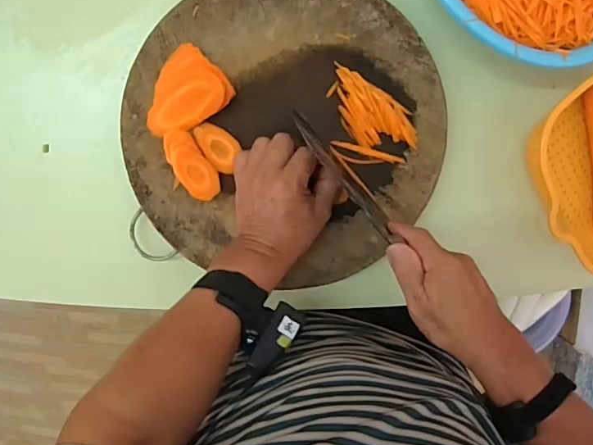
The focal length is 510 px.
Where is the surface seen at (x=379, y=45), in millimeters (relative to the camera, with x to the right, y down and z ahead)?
(84, -181, 490)

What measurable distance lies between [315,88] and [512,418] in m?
0.360

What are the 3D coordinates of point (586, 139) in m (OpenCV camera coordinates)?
(0.358, -0.096, 0.544)

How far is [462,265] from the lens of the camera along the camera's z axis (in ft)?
1.342

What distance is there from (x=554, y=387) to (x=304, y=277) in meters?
0.264

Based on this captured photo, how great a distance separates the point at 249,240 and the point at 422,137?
0.206 metres

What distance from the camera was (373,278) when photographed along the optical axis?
59.3cm

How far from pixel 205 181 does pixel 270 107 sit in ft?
0.320

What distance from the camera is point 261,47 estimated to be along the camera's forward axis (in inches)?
19.12

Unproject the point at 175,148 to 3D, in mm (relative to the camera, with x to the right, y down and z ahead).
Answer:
(-118, -70, 478)

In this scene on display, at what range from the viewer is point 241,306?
0.418 m

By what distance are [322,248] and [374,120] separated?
0.140 m

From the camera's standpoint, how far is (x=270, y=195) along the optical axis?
0.450 m

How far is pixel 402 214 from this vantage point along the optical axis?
517 millimetres

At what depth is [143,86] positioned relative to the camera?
1.587ft

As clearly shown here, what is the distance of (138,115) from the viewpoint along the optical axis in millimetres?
487

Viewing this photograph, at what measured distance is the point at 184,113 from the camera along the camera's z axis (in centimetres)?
47.5
